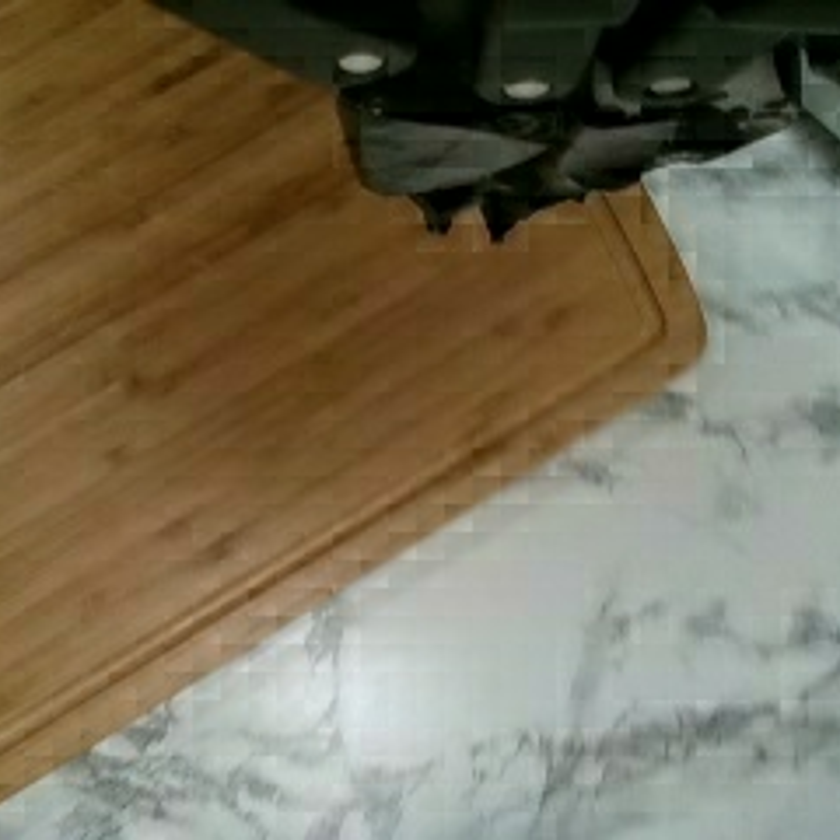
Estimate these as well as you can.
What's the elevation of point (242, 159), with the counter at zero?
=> around 15mm
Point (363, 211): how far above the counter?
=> around 16mm
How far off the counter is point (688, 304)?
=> around 16mm
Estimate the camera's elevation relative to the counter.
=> around 425mm
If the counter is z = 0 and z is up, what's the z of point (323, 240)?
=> around 15mm
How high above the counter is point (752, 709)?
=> around 0mm
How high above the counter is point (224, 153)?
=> around 15mm
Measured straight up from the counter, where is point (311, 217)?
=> around 15mm
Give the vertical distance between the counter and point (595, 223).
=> around 17mm
